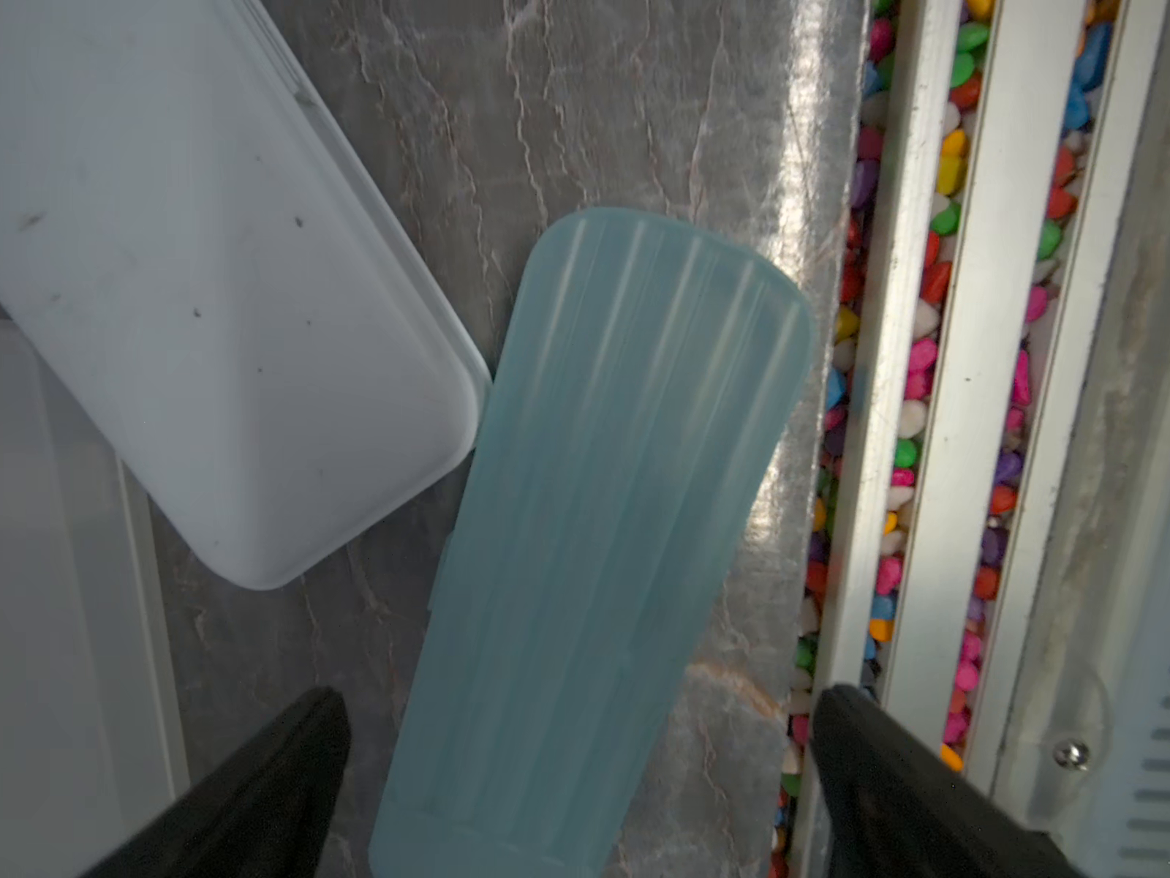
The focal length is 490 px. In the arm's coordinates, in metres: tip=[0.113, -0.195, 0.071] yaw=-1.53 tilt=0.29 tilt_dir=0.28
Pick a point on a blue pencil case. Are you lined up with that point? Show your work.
Blue pencil case: at (621, 495)
Where the gripper would land: (581, 590)
Offset right in the image ≈ 0.011 m
Offset up in the image ≈ 0.027 m
Image right, in the arm's axes = (cos(yaw), sin(yaw)) = (cos(-1.53), sin(-1.53)) = (0.041, -0.999)
Image up, in the arm's axes = (-sin(yaw), cos(yaw)) = (0.999, 0.041)
Move = offset right × image right + offset up × image up = 0.011 × (0.041, -0.999) + 0.027 × (0.999, 0.041) = (0.027, -0.010) m
Target = tip + move = (0.113, -0.195) + (0.027, -0.010) = (0.140, -0.205) m
Length of the move = √(0.027² + (-0.010)²) = 0.029 m
Lined up (within 0.02 m)? 0.029 ≥ 0.02, so no
